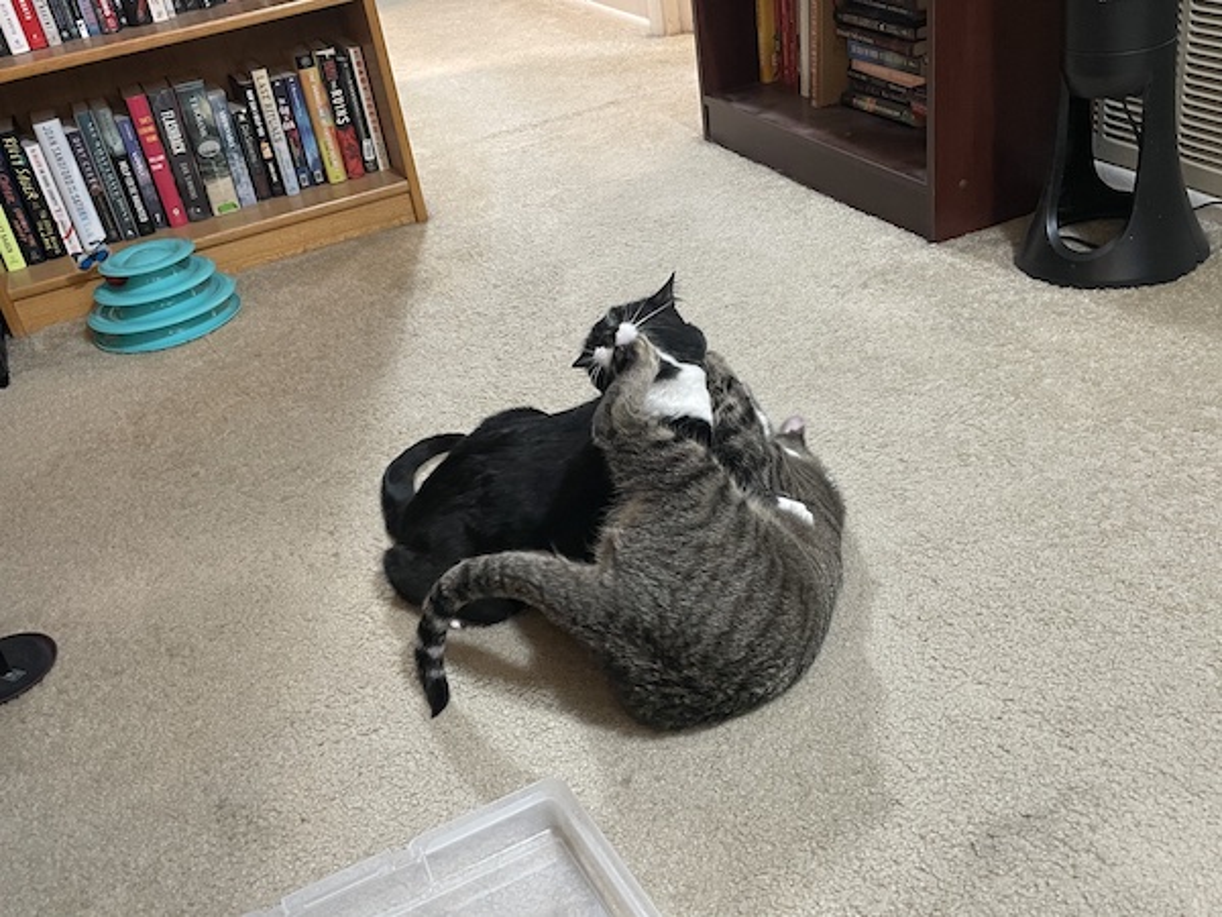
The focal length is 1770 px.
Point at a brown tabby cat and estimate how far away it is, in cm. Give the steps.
Position in the image: (681, 559)
Edges: (432, 702), (823, 473)
Span in pixels = sqrt((823 - 432)**2 + (702 - 473)**2) = 453 px
Real span ~ 49.6 cm
Distance from the camera = focal length * real span / span in pixels = 1770 * 49.6 / 453 = 193.8 cm
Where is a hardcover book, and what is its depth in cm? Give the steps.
Position in the image: (155, 155)
Edges: (131, 86), (180, 225)
Span in pixels = sqrt((180 - 131)**2 + (225 - 86)**2) = 147 px
Real span ~ 24.9 cm
Distance from the camera = focal length * real span / span in pixels = 1770 * 24.9 / 147 = 299.8 cm
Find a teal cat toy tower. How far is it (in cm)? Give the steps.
Position in the image: (159, 298)
Edges: (90, 312), (233, 282)
Span in pixels = sqrt((233 - 90)**2 + (312 - 282)**2) = 146 px
Real span ~ 23.3 cm
Distance from the camera = focal length * real span / span in pixels = 1770 * 23.3 / 146 = 282.5 cm
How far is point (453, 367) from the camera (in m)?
2.64
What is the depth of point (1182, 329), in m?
2.45
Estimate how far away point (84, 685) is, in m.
2.12
